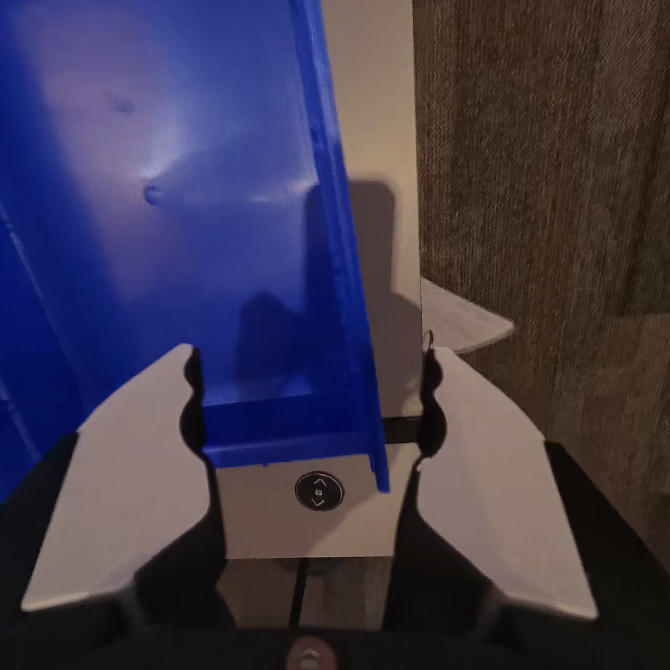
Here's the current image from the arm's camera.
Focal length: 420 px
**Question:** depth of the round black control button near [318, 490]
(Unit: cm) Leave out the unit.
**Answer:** 29.0

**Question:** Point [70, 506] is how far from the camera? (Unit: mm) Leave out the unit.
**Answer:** 67

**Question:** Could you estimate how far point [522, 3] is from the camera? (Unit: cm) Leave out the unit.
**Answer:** 83.6

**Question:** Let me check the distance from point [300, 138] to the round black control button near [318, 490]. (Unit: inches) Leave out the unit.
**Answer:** 8.8

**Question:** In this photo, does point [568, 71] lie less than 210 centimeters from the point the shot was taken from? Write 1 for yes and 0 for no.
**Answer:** 1

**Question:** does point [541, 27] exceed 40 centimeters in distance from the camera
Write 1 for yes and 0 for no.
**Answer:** 1

